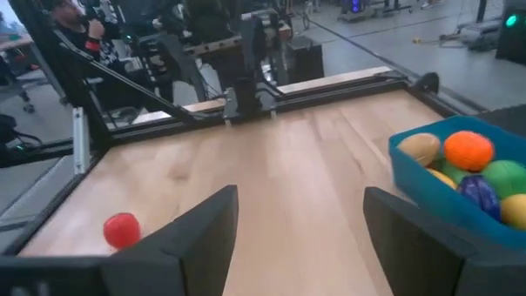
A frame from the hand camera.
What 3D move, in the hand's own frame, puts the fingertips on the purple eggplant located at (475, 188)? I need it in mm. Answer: It's 194 mm right, 79 mm down and 166 mm forward.
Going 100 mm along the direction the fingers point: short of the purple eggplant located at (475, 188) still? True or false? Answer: True.
